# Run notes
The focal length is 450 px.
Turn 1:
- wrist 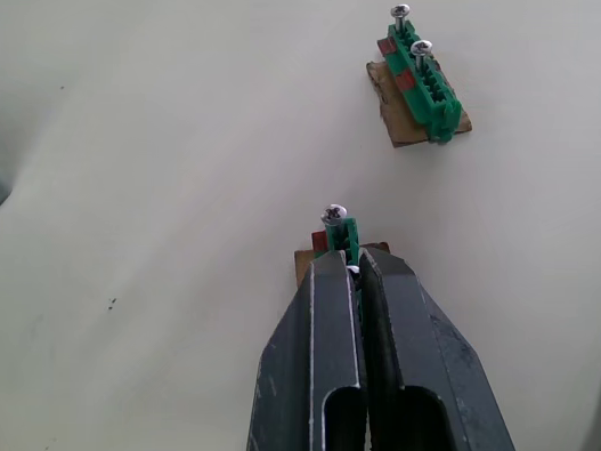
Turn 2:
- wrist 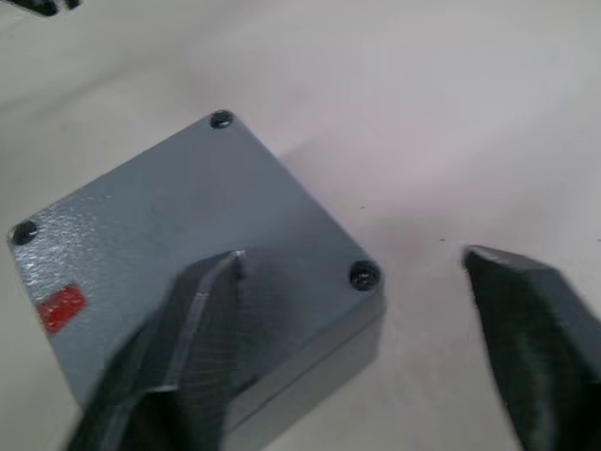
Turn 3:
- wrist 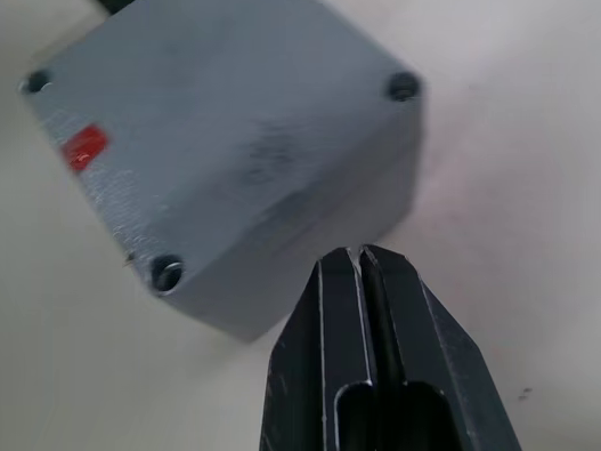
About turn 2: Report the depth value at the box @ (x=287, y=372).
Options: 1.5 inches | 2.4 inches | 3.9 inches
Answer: 3.9 inches
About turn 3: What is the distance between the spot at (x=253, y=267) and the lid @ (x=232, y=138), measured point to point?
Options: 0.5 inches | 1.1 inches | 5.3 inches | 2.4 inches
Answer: 1.1 inches
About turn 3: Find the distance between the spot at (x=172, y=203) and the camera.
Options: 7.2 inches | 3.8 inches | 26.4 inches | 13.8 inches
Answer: 3.8 inches
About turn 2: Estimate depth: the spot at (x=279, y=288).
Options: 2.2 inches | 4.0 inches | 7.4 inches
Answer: 4.0 inches
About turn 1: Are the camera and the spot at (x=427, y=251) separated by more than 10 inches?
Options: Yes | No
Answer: No
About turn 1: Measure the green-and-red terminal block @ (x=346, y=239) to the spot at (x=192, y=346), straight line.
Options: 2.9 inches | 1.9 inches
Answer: 1.9 inches
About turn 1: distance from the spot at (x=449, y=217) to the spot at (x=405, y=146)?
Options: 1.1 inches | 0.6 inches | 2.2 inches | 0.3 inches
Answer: 1.1 inches
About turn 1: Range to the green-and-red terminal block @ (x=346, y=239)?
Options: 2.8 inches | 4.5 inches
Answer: 4.5 inches
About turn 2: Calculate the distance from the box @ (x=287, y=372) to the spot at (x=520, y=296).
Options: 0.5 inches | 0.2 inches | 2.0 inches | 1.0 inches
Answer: 2.0 inches
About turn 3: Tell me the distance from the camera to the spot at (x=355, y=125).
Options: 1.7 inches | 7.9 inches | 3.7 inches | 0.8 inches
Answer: 3.7 inches
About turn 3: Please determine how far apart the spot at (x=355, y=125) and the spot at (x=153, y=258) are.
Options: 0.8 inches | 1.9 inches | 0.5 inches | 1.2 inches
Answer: 1.9 inches
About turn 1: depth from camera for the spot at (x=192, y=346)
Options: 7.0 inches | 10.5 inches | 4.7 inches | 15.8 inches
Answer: 4.7 inches
